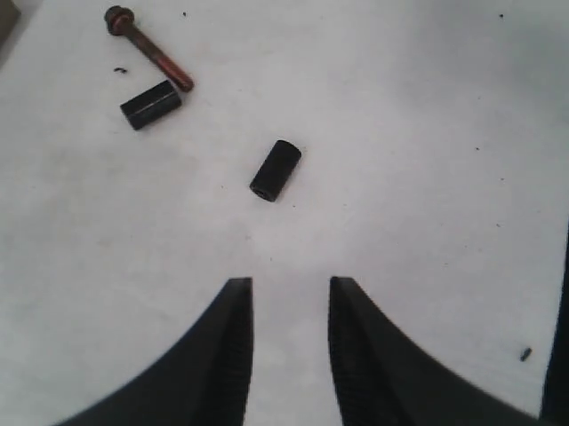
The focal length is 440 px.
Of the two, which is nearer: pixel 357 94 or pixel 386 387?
pixel 386 387

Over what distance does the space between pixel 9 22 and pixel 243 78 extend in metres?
0.16

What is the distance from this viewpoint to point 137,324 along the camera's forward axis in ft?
0.78

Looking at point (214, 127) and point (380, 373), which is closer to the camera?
point (380, 373)

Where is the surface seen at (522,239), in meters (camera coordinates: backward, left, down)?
(-0.254, -0.136, 0.026)

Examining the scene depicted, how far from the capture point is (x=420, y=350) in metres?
0.08

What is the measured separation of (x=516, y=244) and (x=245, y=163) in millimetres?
164

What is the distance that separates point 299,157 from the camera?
10.19 inches

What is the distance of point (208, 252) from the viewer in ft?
0.82

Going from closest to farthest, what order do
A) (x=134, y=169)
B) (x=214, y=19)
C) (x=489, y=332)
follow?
(x=489, y=332) < (x=134, y=169) < (x=214, y=19)

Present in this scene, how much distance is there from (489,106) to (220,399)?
0.27 meters

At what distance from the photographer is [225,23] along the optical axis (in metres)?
0.30

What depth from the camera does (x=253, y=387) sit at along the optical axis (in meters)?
0.23

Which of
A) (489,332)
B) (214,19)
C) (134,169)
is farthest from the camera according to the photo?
(214,19)

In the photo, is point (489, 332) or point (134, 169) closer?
point (489, 332)

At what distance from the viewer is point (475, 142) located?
0.27 metres

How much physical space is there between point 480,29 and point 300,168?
0.16 metres

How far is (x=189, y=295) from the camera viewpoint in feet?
0.80

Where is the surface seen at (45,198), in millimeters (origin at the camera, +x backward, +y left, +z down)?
(-260, 140, 3)

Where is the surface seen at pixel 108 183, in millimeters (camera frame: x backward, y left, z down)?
(-263, 105, -6)

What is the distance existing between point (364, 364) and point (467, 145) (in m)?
0.23

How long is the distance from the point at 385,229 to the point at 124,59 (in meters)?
0.20

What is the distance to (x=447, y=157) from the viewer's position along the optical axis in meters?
0.27
